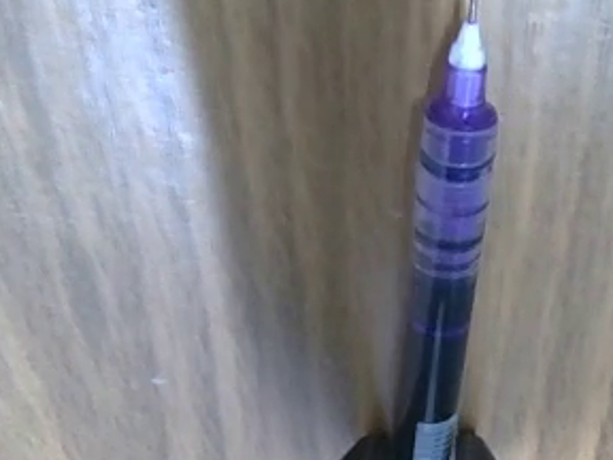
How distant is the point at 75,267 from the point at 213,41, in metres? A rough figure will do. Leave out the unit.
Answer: 0.04
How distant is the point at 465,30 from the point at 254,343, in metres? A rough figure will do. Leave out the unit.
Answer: 0.06
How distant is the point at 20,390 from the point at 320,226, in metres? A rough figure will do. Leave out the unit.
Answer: 0.06
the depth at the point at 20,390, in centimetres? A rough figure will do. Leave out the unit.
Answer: 14
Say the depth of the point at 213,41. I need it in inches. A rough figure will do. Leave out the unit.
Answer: 4
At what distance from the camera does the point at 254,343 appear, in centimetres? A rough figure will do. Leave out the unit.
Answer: 13
